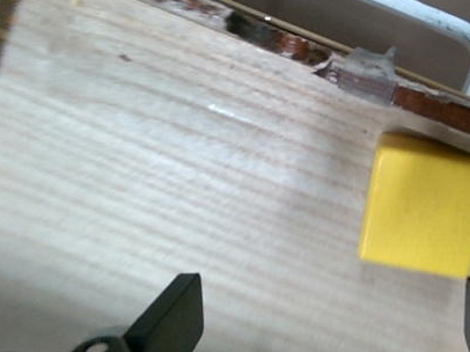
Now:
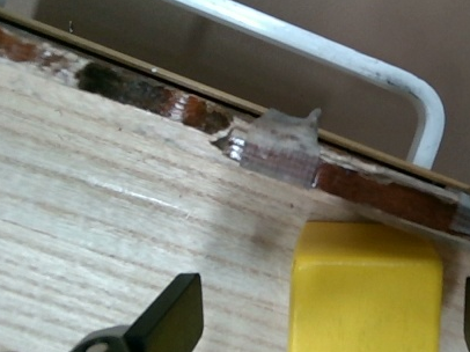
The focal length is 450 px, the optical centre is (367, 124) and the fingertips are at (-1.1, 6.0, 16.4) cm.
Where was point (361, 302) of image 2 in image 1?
[424, 190]
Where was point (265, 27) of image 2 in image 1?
out of view
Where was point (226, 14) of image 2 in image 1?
out of view
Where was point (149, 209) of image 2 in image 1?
[254, 130]
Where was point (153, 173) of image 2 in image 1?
[256, 102]
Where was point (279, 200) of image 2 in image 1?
[356, 127]
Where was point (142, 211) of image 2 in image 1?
[249, 132]
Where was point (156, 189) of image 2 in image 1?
[260, 115]
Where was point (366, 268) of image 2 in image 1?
[429, 166]
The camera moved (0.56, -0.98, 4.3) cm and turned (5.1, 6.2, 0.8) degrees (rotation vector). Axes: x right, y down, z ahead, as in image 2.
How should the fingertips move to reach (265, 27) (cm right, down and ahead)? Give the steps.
Match in image 1: out of view, so can't triangulate
Depth by eye ≈ 15.3 cm
Right of the camera = (x - centre x) × depth / focal length = (265 - 367) × 15.3 / 450 = -3.5 cm
Down from the camera = (y - centre y) × depth / focal length = (27 - 124) × 15.3 / 450 = -3.3 cm
From the fingertips = (right, down, depth) - fingertips = (-3.5, -3.3, 15.3) - (-1.1, 6.0, 16.4) = (-2.4, -9.3, -1.1) cm
Between the fingers? no
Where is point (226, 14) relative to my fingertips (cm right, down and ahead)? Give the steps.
Match in image 1: out of view, so can't triangulate
Depth by eye ≈ 15.2 cm
Right of the camera = (x - centre x) × depth / focal length = (226 - 367) × 15.2 / 450 = -4.8 cm
Down from the camera = (y - centre y) × depth / focal length = (14 - 124) × 15.2 / 450 = -3.7 cm
From the fingertips = (right, down, depth) - fingertips = (-4.8, -3.7, 15.2) - (-1.1, 6.0, 16.4) = (-3.7, -9.7, -1.2) cm
Between the fingers? no
